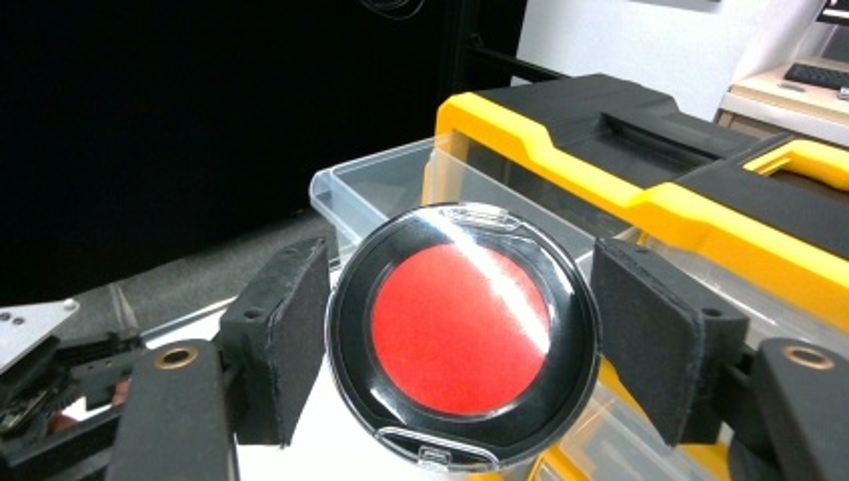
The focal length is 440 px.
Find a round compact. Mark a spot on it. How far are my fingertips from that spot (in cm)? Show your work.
Where the fingertips would meet: at (457, 273), depth ≈ 11.2 cm
Round compact: at (463, 335), depth ≈ 7.9 cm
Forward = object depth - fingertip depth = 7.9 - 11.2 = -3.3 cm
Right of the fingertips ≈ -0.2 cm
Down from the fingertips ≈ 0.9 cm
Distance = √(forward² + right² + down²) = √((-3.3)² + (-0.2)² + 0.9²) = 3.4 cm
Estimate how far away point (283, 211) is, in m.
1.655
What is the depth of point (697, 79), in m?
1.156
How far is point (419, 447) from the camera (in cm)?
7.3
